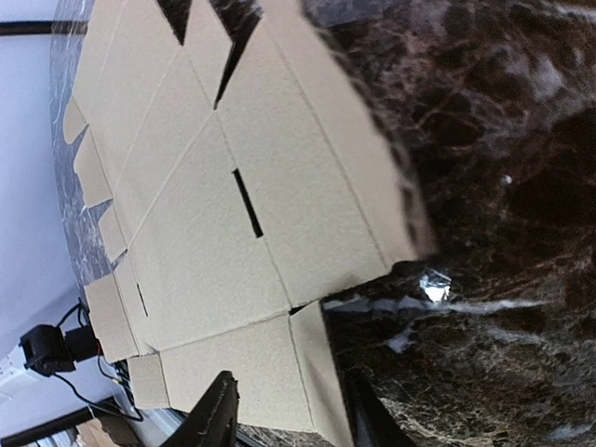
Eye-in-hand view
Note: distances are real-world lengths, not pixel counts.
How far apart, point to point, are the spot at (517, 176) and the spot at (128, 92)?
=> Roughly 9.1 in
Distance from camera: which is greater, the spot at (77, 37) or the spot at (271, 12)?
=> The spot at (77, 37)
If I'm looking through this camera, how far away is the spot at (128, 92)?
=> Roughly 7.7 in
If I'm looking through this camera, how far away is the spot at (416, 228)?
=> Roughly 3.3 in
